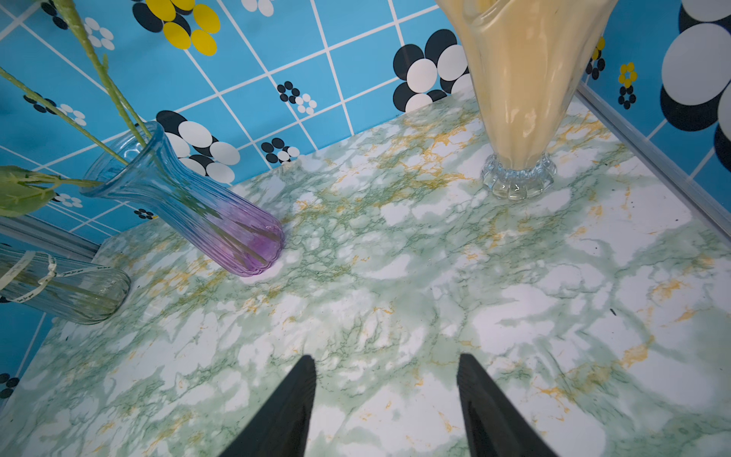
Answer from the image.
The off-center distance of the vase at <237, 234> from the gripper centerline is 20.4 centimeters left.
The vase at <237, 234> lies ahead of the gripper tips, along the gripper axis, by 25.1 centimeters.
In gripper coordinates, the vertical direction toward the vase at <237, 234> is down.
